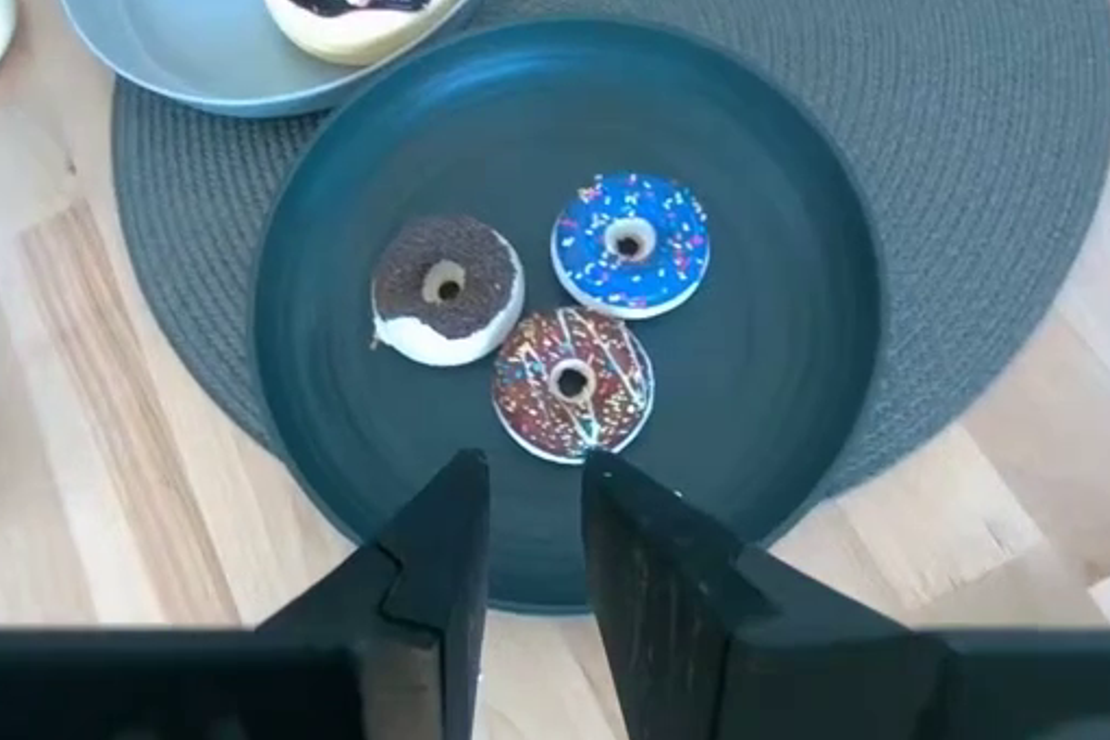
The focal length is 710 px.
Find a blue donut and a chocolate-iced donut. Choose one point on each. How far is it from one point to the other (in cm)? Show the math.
Blue donut: at (627, 242), depth ≈ 22.8 cm
Chocolate-iced donut: at (575, 379), depth ≈ 21.6 cm
Gap in the image plane ≈ 4.8 cm
Depth gap = 22.8 − 21.6 = 1.2 cm
Distance = √(gap in the image plane² + depth gap²) = √(4.8² + 1.2²) = 4.9 cm
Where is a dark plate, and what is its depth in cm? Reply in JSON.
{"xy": [540, 105], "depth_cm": 24.8}
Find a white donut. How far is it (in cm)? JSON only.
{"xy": [353, 20], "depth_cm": 25.1}
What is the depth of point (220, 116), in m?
0.28
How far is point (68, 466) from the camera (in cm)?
25.6
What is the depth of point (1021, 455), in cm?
21.1
